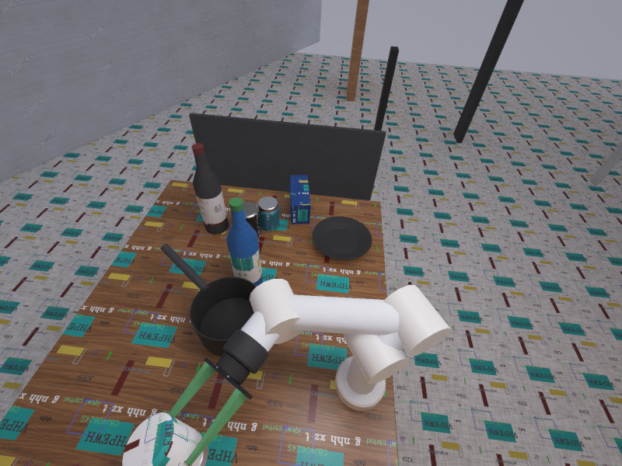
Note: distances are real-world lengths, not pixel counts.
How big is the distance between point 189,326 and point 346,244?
51.7 centimetres

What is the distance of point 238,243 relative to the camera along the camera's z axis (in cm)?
73.3

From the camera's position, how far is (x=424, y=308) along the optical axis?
523 millimetres

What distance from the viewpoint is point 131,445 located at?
17.82 inches

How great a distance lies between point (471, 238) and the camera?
84.79 inches

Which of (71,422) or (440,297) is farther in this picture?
(440,297)

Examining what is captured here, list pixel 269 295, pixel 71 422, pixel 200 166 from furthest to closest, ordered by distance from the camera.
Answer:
pixel 200 166 > pixel 71 422 > pixel 269 295

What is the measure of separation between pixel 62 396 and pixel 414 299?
30.09 inches

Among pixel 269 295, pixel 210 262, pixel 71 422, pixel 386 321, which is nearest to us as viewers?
pixel 386 321

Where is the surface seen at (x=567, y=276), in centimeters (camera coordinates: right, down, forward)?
(161.6, 27.1, 196.3)

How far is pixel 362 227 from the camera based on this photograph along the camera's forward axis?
1043 mm

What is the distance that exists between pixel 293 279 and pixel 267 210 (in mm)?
232

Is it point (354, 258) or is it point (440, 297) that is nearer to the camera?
point (354, 258)

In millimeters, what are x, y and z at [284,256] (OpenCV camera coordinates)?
(-83, 74, 968)

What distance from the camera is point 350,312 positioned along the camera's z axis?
54.5cm

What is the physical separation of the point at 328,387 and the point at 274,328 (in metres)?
0.266

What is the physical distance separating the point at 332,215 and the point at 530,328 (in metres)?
1.395

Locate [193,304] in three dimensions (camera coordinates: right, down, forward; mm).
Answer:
(-279, 168, 739)

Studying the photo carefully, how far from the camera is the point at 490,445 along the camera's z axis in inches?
51.75

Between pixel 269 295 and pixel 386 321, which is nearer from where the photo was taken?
pixel 386 321

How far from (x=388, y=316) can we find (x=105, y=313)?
0.726 meters

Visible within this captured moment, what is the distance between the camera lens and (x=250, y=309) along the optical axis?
2.733ft

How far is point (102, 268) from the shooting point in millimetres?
1850
